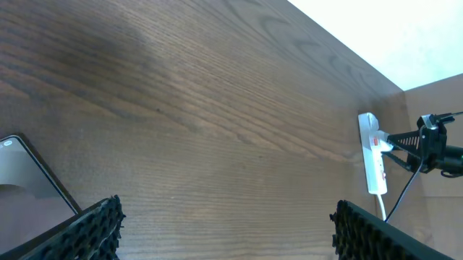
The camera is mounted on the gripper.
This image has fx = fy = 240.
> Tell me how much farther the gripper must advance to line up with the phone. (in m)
0.075 meters.
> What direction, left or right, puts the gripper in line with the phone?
Left.
